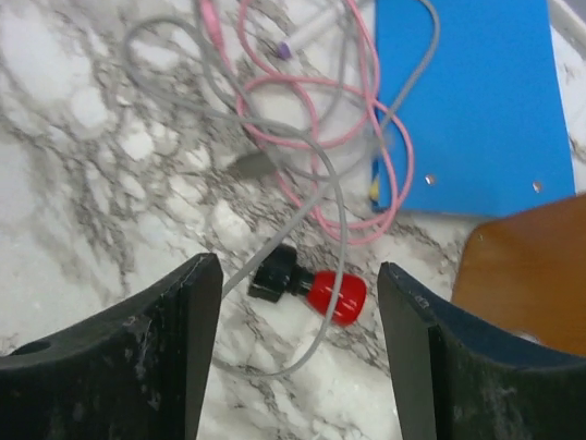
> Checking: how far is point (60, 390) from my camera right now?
0.062 metres.
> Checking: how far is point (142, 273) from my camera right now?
0.301 metres.
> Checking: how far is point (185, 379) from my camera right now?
0.118 metres.
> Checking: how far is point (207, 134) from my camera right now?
0.323 metres.
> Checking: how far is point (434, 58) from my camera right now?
0.340 metres.
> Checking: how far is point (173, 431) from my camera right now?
0.108 metres.
